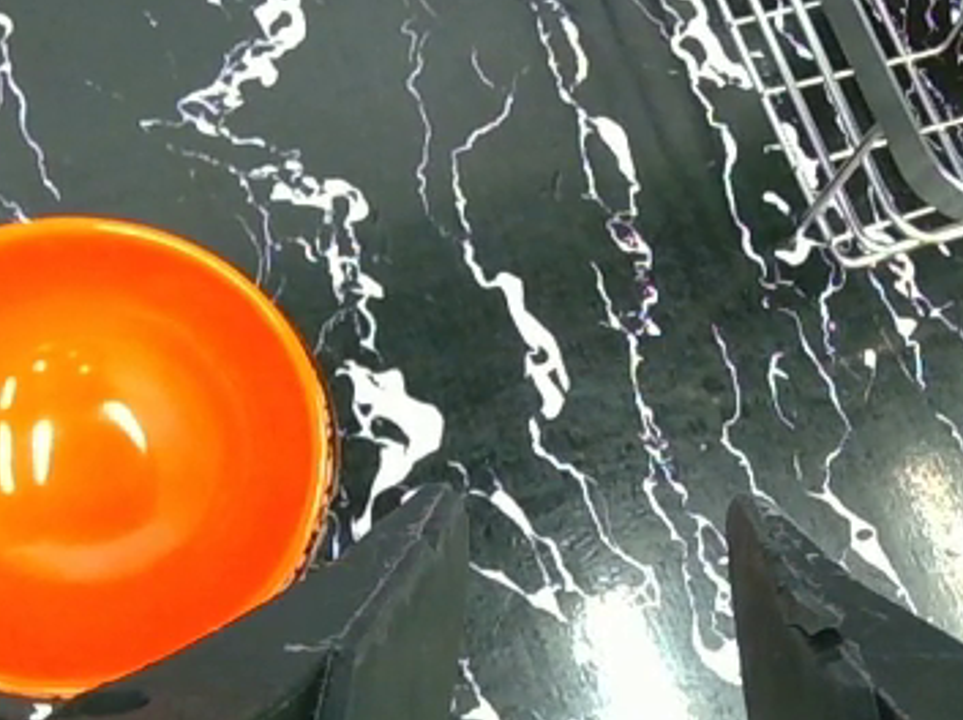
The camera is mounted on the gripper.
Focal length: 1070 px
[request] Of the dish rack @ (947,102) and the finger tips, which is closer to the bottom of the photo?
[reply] The finger tips.
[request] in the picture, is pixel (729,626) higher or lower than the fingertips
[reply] Lower.
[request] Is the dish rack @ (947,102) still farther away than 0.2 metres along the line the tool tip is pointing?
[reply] Yes.
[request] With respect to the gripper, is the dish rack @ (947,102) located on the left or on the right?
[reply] right
